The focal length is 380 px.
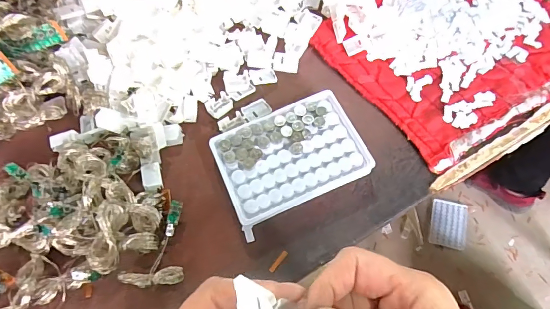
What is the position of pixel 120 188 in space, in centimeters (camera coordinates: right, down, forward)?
(-14.1, 3.1, 35.0)

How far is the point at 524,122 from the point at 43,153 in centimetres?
49.8

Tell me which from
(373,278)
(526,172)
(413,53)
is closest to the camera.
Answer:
(373,278)

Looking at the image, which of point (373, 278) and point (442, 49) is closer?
point (373, 278)

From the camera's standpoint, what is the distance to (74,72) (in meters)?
0.417

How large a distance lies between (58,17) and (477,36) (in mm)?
464

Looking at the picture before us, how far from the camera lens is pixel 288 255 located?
335 millimetres

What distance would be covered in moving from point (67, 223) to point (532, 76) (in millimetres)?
459

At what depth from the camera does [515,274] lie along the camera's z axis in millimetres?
950

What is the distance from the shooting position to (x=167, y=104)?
1.289ft

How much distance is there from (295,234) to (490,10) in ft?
1.079

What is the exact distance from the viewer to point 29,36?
38.3 cm

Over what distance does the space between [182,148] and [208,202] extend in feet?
0.221

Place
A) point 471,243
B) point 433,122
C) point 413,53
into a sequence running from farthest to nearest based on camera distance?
point 471,243, point 413,53, point 433,122

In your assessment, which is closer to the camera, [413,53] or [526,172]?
[413,53]

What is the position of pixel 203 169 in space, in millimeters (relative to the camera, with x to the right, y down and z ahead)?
(-72, 16, 383)

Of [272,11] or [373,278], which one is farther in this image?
[272,11]

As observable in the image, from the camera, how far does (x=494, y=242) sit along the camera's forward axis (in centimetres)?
99.1

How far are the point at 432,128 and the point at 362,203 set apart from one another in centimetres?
10.3

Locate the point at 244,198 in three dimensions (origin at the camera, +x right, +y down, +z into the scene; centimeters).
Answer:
(-2.7, 3.9, 34.2)

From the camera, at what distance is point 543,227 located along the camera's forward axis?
98.9 centimetres

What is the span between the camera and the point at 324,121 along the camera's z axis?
36.6 centimetres

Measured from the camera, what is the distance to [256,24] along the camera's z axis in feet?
1.420
